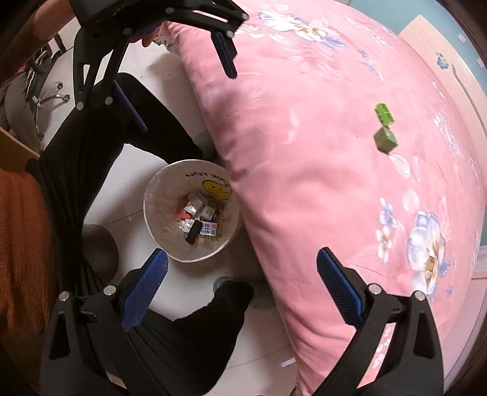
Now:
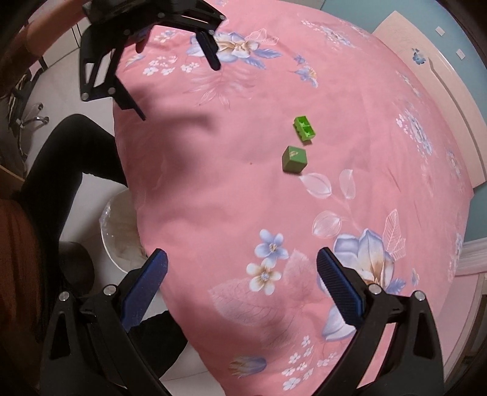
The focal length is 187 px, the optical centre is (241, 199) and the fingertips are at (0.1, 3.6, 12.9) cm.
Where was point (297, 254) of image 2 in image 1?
[400, 225]
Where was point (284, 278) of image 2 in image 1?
[393, 247]
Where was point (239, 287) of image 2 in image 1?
[371, 254]
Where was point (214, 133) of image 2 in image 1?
[326, 101]
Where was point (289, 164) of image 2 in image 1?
[385, 143]
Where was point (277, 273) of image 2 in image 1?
[389, 241]
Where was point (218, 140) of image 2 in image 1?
[331, 109]
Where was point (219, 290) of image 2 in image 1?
[356, 258]
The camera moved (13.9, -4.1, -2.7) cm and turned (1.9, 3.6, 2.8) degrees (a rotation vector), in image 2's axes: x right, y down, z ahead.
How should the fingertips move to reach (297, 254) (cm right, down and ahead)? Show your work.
In image 1: (400, 225)
Lens distortion: too large to triangulate
Depth ~ 23.2 cm
Right of the camera ~ 7.4 cm
Down from the camera ~ 7.3 cm
From the fingertips = (right, down, depth) - fingertips = (7.4, 7.3, 23.2) - (0.1, 3.6, 12.9) = (7.3, 3.7, 10.3) cm
Is that point where the fingertips would close? no
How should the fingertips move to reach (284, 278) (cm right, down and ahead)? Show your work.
In image 1: (393, 247)
Lens distortion: too large to triangulate
Depth ~ 21.9 cm
Right of the camera ~ 5.5 cm
Down from the camera ~ 10.0 cm
From the fingertips = (right, down, depth) - fingertips = (5.5, 10.0, 21.9) - (0.1, 3.6, 12.9) = (5.4, 6.4, 9.0) cm
Is that point where the fingertips would close? no
